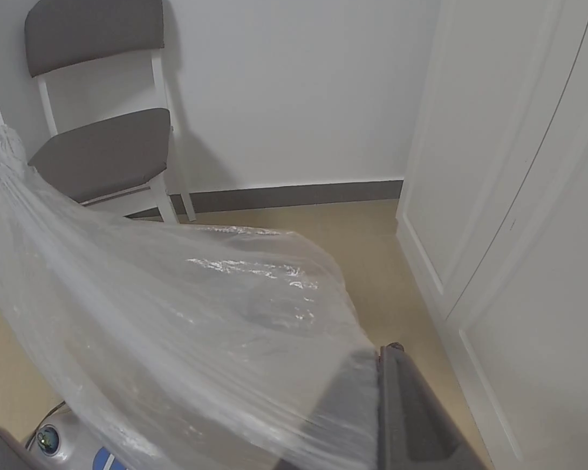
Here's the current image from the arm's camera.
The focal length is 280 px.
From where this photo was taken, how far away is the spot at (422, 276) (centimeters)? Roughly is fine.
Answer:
73 cm
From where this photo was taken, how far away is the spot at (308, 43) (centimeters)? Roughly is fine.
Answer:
68 cm
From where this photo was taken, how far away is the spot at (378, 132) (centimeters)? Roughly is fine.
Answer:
88 cm
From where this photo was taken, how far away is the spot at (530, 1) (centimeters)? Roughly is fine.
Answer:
21 cm
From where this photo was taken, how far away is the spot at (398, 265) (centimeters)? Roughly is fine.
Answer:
85 cm
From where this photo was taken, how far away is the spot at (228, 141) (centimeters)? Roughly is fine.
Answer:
90 cm
